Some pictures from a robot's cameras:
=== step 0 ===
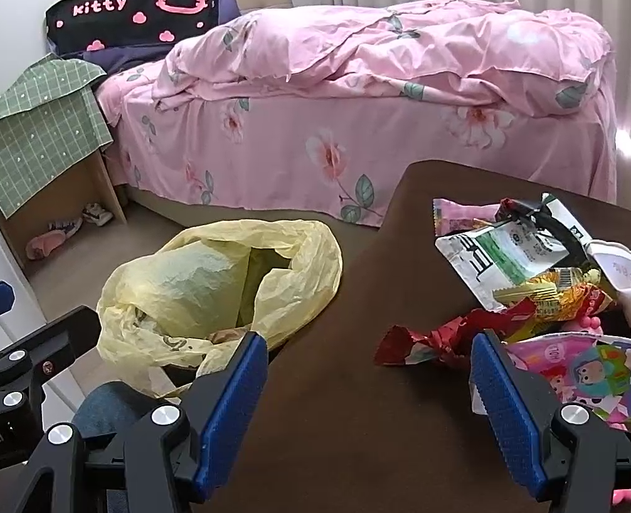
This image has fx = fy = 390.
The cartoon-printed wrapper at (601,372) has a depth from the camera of 170 millimetres.
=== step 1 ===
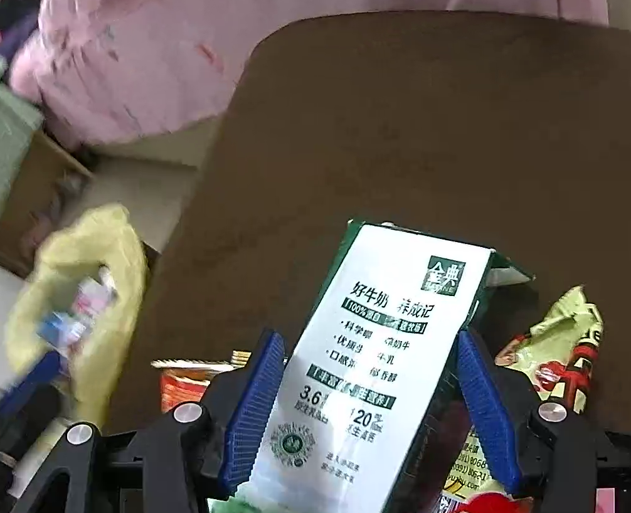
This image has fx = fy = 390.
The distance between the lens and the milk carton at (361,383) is 119 millimetres.
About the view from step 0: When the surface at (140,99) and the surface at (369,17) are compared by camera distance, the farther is the surface at (140,99).
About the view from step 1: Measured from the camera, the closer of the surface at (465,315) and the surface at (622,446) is the surface at (622,446).
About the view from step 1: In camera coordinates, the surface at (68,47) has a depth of 695 millimetres.
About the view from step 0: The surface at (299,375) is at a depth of 270 millimetres.
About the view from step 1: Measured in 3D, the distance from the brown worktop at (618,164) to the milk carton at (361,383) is 168 millimetres.
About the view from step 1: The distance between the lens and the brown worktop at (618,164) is 150 millimetres.
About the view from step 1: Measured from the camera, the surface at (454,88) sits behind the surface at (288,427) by 85 millimetres.
